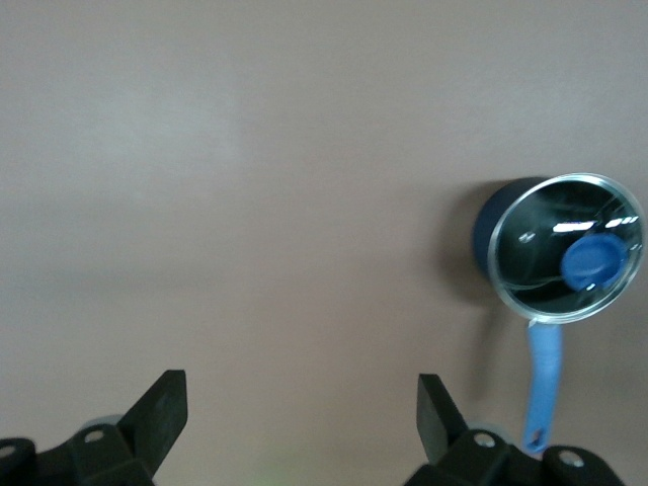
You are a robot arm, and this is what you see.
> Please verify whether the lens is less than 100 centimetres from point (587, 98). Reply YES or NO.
YES
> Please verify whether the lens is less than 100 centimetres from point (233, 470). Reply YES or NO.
YES
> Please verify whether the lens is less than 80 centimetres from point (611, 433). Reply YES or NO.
YES
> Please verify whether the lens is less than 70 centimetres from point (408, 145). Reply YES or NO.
YES
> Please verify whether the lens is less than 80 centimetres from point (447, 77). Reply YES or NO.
YES
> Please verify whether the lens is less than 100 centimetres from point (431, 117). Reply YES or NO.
YES
